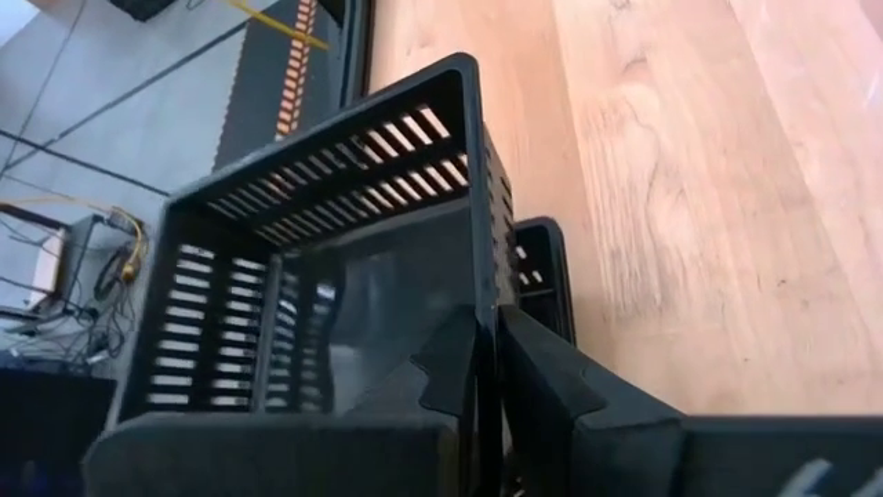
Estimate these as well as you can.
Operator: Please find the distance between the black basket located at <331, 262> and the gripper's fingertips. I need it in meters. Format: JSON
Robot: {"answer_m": 0.114}
